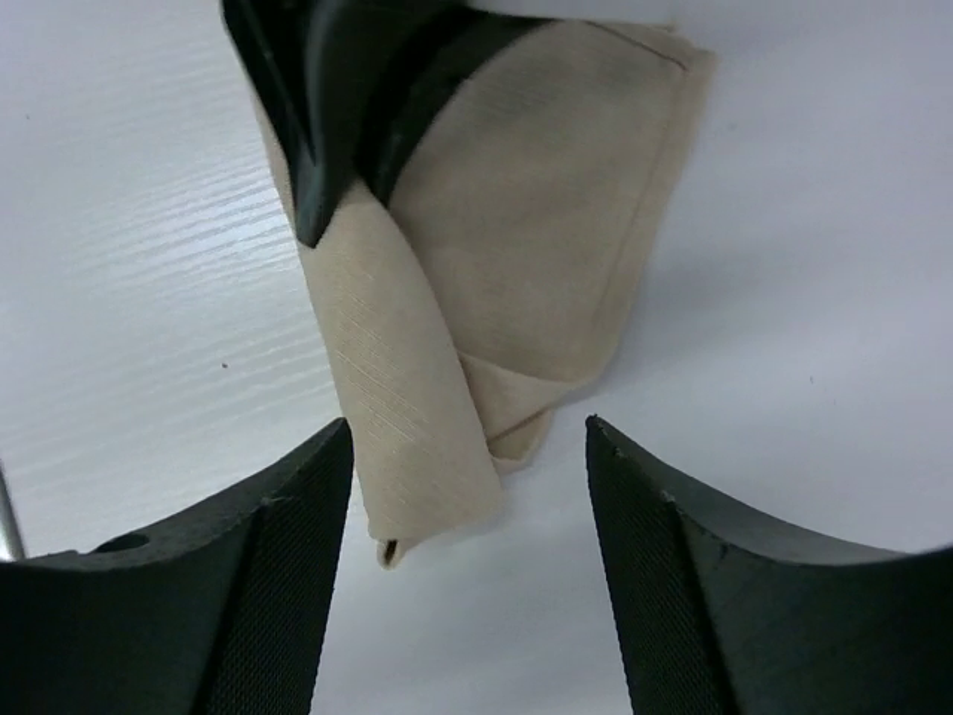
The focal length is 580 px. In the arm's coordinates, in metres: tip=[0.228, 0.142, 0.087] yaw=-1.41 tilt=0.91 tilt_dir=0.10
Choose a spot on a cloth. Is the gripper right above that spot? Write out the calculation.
Cloth: pixel (471, 298)
Spot straight below the gripper: (456, 427)
Gap right in the picture ≈ 0.008 m
Gap up in the picture ≈ 0.047 m
Picture right, in the arm's axes = (cos(yaw), sin(yaw)) = (cos(-1.41), sin(-1.41)) = (0.160, -0.987)
Picture up, in the arm's axes = (-sin(yaw), cos(yaw)) = (0.987, 0.160)
Move = gap right × picture right + gap up × picture up = 0.008 × (0.160, -0.987) + 0.047 × (0.987, 0.160) = (0.048, 0.000) m
Target = tip + move = (0.228, 0.142) + (0.048, 0.000) = (0.276, 0.142) m
Distance to move = √(0.048² + 0.000²) = 0.048 m
Lined up (within 0.02 m)? 0.048 ≥ 0.02, so no
